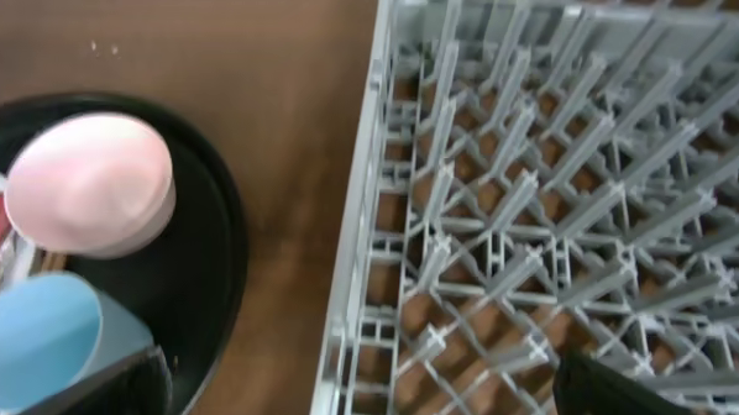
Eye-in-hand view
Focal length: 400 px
Operator: What lateral offset do the fingertips have to make up to be aligned with the small black tray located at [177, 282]? Reply in plain English.
Robot: With respect to the gripper tips, the lateral displacement of the small black tray is 14.6 cm left.
Operator: I need to center on the light-blue cup. Shift left or right? Reply in plain English.
Robot: Measured against the claw, the light-blue cup lies left.
